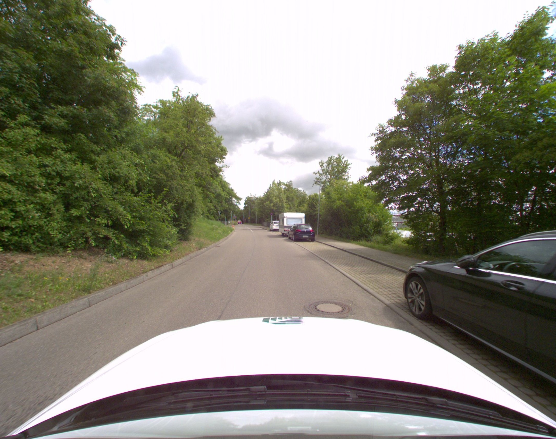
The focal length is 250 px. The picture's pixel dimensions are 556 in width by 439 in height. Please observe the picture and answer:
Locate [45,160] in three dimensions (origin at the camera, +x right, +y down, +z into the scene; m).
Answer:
(-5.07, -1.26, 5.50)

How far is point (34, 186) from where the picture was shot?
5642 millimetres

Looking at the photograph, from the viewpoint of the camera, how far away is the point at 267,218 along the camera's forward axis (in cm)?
7018

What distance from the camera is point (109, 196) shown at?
7.00 m

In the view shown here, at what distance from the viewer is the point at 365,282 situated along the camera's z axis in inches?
242

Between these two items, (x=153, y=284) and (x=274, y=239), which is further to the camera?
(x=274, y=239)

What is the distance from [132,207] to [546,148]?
11943mm

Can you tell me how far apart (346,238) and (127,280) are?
18092mm

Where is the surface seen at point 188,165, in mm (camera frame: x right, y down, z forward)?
(-3857, -2279, 10850)

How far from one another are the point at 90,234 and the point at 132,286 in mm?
2273

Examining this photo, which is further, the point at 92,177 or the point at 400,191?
the point at 400,191

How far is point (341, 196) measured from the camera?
69.6 ft

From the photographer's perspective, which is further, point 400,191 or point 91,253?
point 400,191

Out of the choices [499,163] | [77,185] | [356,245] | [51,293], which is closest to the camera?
[51,293]

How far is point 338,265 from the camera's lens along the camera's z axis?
345 inches

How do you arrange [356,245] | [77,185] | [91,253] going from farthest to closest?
[356,245] > [91,253] > [77,185]

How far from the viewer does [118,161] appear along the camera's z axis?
7.11 m

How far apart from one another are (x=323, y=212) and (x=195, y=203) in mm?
17531

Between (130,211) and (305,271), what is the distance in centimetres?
584

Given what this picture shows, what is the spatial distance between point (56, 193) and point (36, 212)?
72cm

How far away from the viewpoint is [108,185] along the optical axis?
289 inches

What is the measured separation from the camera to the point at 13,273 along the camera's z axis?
472cm

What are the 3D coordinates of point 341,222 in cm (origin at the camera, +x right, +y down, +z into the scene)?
(625, 35, 2454)
